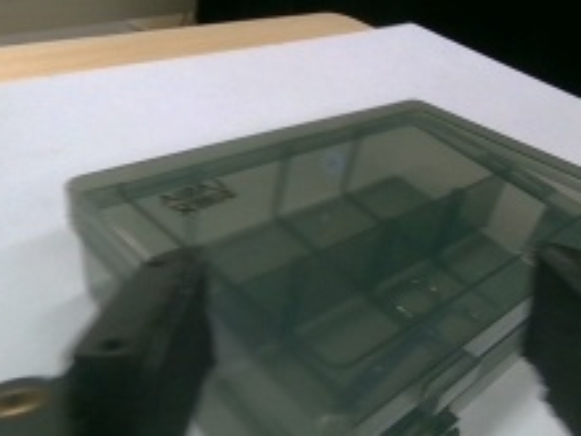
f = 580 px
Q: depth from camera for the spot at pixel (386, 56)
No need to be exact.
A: 51 centimetres
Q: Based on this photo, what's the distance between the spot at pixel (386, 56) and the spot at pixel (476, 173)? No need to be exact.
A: 25 centimetres
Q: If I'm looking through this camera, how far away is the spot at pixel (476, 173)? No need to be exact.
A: 29 centimetres
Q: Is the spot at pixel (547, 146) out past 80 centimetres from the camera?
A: no
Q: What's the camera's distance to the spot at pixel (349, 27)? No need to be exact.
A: 65 centimetres
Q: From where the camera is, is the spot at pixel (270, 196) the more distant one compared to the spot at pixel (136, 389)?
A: yes
